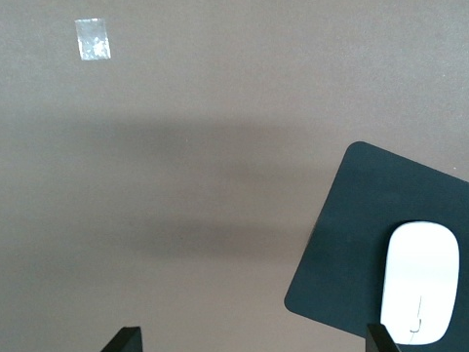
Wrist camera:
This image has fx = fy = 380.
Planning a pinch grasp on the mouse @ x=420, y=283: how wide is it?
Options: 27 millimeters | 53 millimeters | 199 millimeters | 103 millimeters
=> 53 millimeters
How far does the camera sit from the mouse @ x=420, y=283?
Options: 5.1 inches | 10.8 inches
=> 10.8 inches
